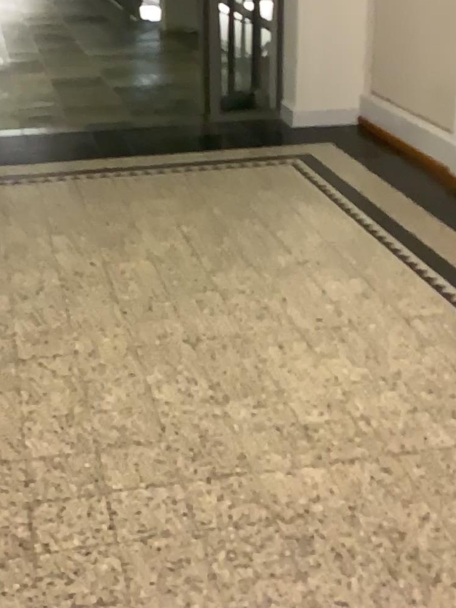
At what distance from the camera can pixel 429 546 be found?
7.96 ft

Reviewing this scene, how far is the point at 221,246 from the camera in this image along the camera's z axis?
13.8 ft

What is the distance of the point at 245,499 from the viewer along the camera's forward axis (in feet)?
8.47

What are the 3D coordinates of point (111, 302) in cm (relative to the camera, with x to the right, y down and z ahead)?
(-44, -1, 369)

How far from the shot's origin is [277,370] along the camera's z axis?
3.22 metres

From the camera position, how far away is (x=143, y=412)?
2972 mm

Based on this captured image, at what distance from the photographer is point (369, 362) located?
3280 millimetres

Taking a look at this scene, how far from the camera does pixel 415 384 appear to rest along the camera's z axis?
10.3 ft

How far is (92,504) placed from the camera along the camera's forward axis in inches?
101

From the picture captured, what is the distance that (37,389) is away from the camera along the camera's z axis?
3085 mm
